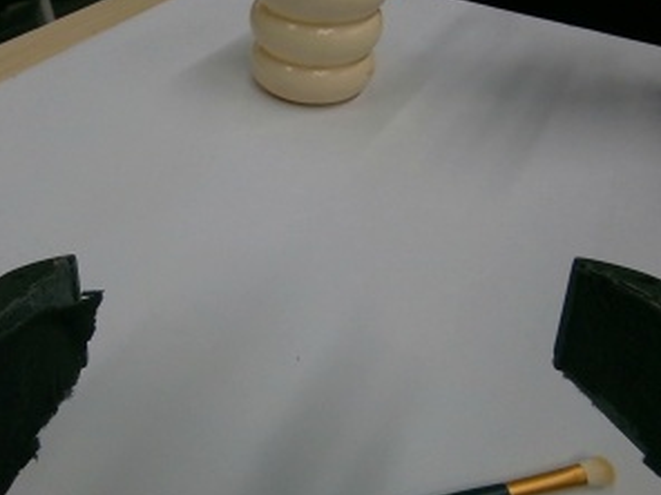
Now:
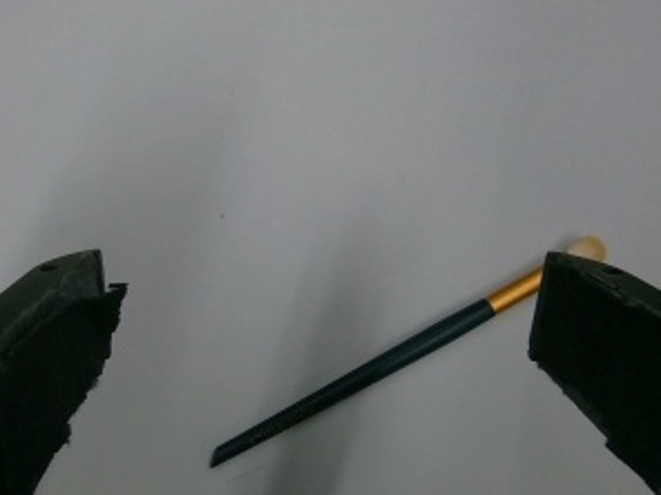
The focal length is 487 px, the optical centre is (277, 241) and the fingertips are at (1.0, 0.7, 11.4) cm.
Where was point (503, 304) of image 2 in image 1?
[522, 491]
